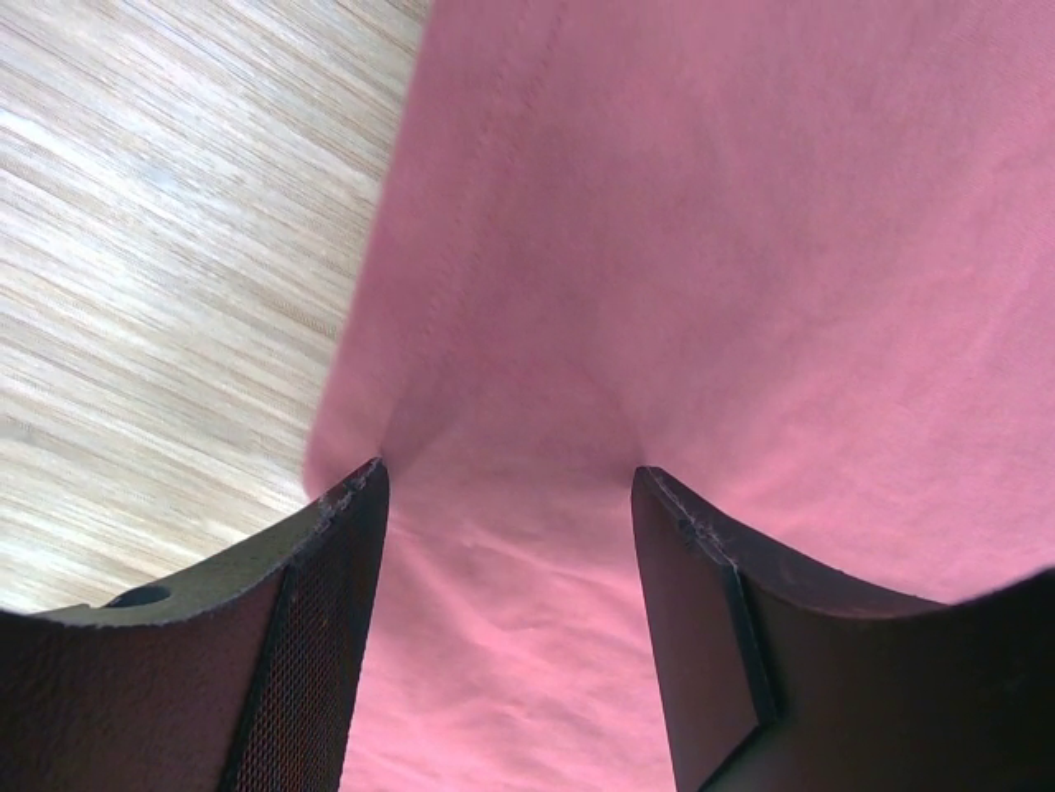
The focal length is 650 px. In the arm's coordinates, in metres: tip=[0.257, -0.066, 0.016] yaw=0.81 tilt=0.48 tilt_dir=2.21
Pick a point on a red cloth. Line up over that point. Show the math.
Red cloth: pixel (731, 243)
Where the gripper would land: (512, 464)
Gap right in the image ≈ 0.047 m
Gap up in the image ≈ 0.053 m
Image right, in the arm's axes = (cos(yaw), sin(yaw)) = (cos(0.81), sin(0.81)) = (0.689, 0.724)
Image up, in the arm's axes = (-sin(yaw), cos(yaw)) = (-0.724, 0.689)
Move = gap right × image right + gap up × image up = 0.047 × (0.689, 0.724) + 0.053 × (-0.724, 0.689) = (-0.006, 0.071) m
Target = tip + move = (0.257, -0.066) + (-0.006, 0.071) = (0.251, 0.005) m
Distance to move = √((-0.006)² + 0.071²) = 0.071 m
Already lined up (within 0.02 m)? 0.071 ≥ 0.02, so no
